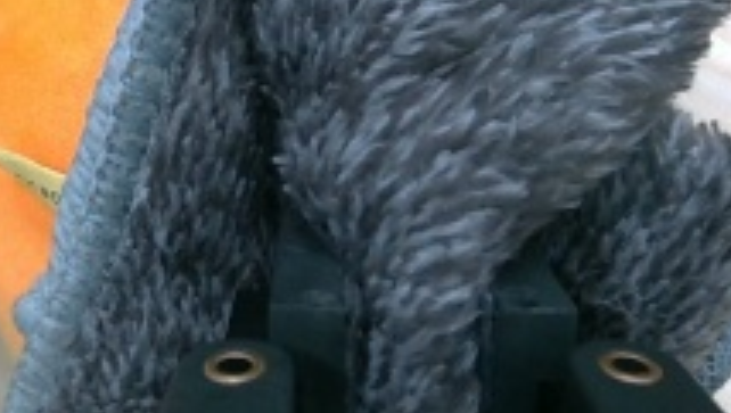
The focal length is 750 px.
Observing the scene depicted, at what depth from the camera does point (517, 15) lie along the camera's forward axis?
0.077m

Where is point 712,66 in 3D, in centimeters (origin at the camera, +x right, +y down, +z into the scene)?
(10.2, -4.1, 22.4)

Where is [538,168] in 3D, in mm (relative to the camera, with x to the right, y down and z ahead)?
(18, -4, 78)

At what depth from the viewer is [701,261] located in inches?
3.55

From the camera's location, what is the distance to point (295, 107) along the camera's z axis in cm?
8.3

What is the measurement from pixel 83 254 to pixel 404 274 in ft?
0.129

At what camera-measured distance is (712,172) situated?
8.8 cm

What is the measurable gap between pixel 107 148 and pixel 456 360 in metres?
0.046

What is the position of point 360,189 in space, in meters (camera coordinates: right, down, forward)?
(-0.001, -0.002, 0.080)

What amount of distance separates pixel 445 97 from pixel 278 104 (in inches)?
0.77

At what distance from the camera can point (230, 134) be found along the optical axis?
3.39 inches

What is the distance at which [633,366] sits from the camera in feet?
0.241

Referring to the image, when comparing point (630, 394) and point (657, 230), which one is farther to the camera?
point (657, 230)

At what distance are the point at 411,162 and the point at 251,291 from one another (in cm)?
2.8

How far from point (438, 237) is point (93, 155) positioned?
0.041 meters

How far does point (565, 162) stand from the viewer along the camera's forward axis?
3.10 inches

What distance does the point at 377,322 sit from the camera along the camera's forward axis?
78 millimetres

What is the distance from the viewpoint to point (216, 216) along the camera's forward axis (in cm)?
8.8
